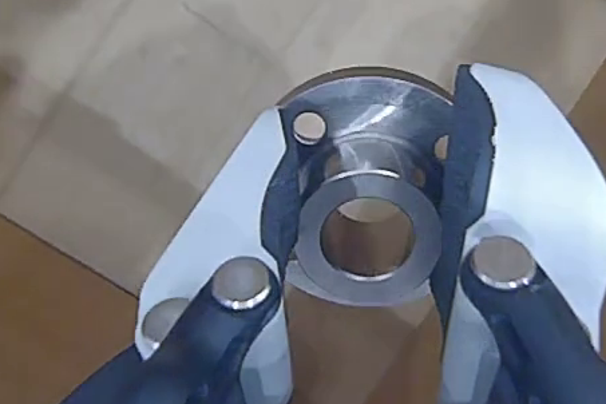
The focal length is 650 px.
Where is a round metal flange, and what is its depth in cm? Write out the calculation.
Location: (364, 131)
Edge pixels: (365, 70), (365, 305)
Size in pixels = 305 - 70 = 235 px
Physical size: about 4.6 cm
Depth = focal length * physical size / size in pixels = 650 * 4.6 / 235 = 12.7 cm
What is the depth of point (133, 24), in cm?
25.1
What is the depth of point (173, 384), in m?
0.074
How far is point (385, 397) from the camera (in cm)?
26.1
